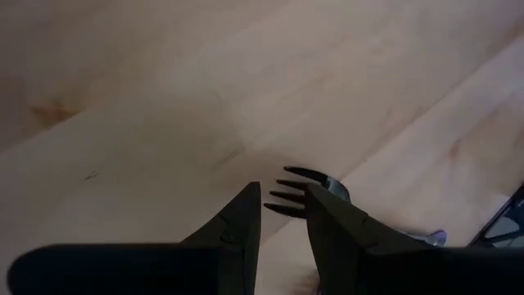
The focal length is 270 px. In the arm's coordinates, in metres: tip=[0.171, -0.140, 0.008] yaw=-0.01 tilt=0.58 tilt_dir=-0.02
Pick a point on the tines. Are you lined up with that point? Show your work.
Tines: at (291, 195)
Spot straight below the gripper: (264, 179)
Offset right in the image ≈ 0.015 m
Offset up in the image ≈ -0.013 m
Image right, in the arm's axes = (cos(yaw), sin(yaw)) = (cos(-0.01), sin(-0.01)) = (1.000, -0.010)
Image up, in the arm's axes = (-sin(yaw), cos(yaw)) = (0.010, 1.000)
Move = offset right · image right + offset up · image up = 0.015 · (1.000, -0.010) + (-0.013) · (0.010, 1.000) = (0.015, -0.013) m
New position = tip + move = (0.171, -0.140) + (0.015, -0.013) = (0.186, -0.153) m
Distance to move = √(0.015² + (-0.013)²) = 0.01985 m
Lined up (within 0.02 m)? 0.01985 < 0.02, so yes
